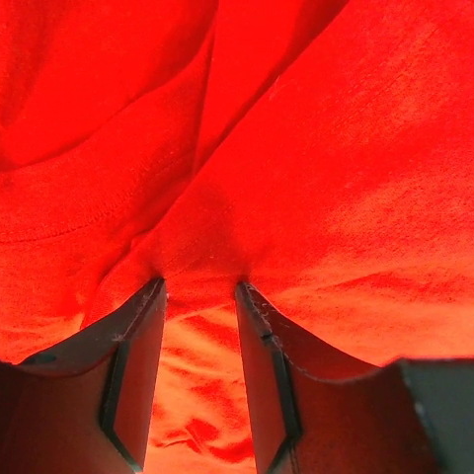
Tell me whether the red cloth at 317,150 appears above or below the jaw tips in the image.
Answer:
above
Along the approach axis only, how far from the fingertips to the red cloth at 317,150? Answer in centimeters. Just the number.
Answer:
1.6
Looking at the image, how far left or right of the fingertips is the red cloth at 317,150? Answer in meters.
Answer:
right by 0.037
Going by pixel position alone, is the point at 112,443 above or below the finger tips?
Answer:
below
